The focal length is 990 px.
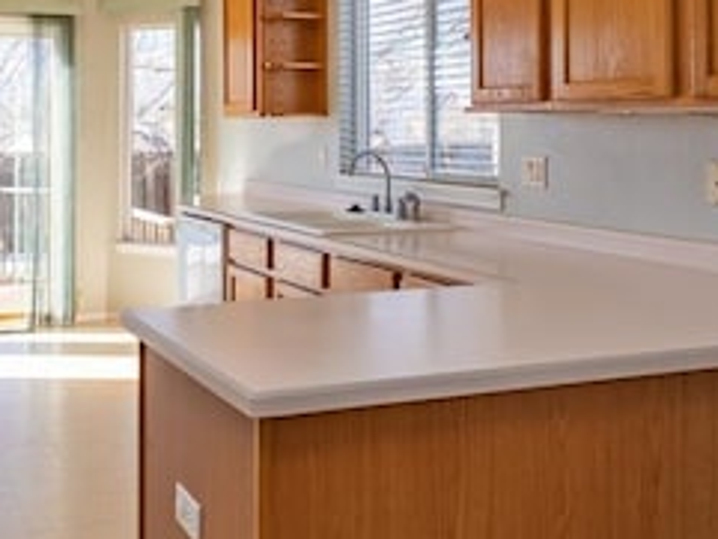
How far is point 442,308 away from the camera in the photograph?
85.2 inches

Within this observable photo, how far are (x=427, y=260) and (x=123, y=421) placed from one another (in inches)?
78.4

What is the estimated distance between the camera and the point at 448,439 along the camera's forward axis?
5.47ft

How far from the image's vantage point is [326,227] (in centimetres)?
379

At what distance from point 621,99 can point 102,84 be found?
173 inches

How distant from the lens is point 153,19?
6.22 metres

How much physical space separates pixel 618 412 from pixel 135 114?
5129 millimetres

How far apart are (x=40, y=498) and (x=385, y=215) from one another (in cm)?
175

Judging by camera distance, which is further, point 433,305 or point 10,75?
point 10,75

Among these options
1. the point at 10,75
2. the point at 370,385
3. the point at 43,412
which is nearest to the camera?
the point at 370,385

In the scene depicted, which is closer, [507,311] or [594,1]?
[507,311]

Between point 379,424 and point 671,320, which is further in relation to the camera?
point 671,320

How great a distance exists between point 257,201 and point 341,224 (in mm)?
1426

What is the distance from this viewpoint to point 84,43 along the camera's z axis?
20.4 ft

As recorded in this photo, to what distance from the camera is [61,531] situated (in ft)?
10.6

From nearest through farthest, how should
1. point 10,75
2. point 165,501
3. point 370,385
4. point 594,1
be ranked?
point 370,385, point 165,501, point 594,1, point 10,75

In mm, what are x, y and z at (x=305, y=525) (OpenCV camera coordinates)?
(-89, 379, 1557)

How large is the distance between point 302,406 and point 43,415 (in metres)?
3.25

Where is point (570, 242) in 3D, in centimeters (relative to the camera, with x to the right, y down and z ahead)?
(65, -10, 332)

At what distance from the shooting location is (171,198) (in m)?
6.26

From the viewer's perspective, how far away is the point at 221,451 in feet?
5.37

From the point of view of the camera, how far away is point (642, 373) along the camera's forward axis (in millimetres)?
1819

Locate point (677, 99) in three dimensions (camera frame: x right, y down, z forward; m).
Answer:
(0.74, -0.41, 2.50)
